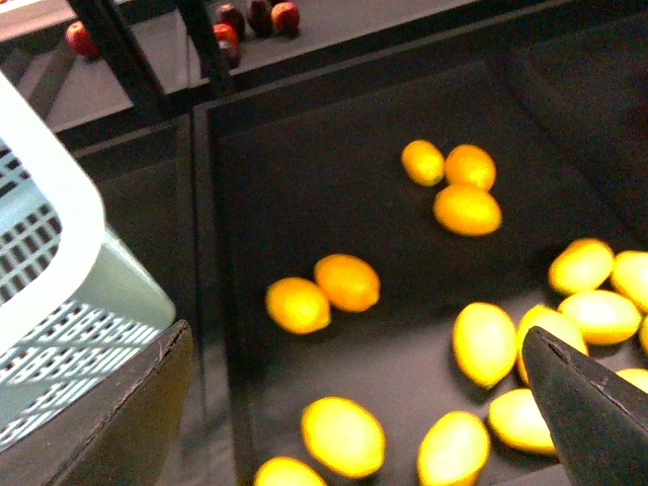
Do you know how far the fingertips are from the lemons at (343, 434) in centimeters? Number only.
31.6

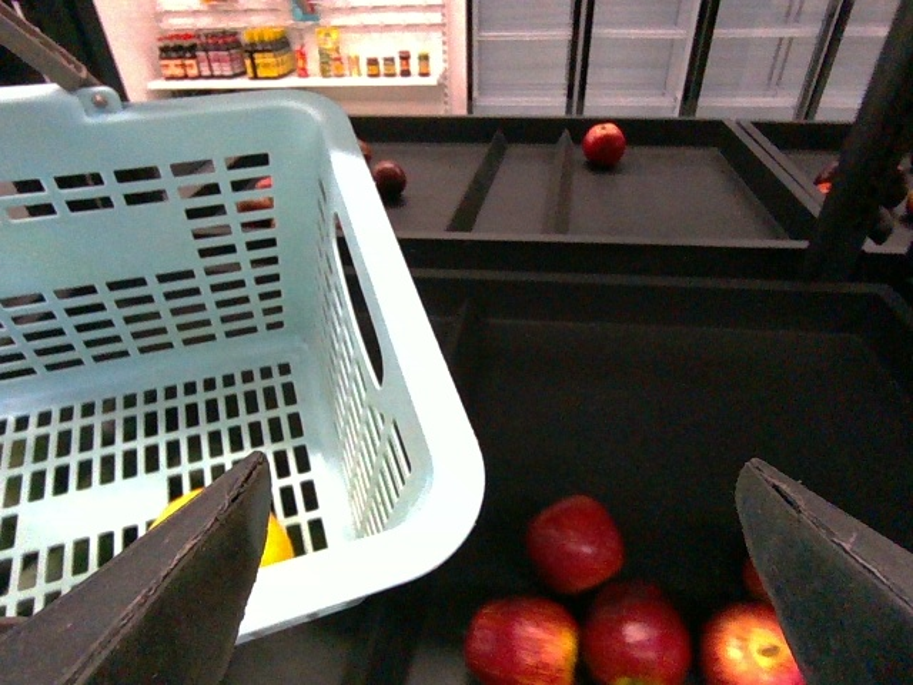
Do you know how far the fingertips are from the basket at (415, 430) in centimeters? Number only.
11.6

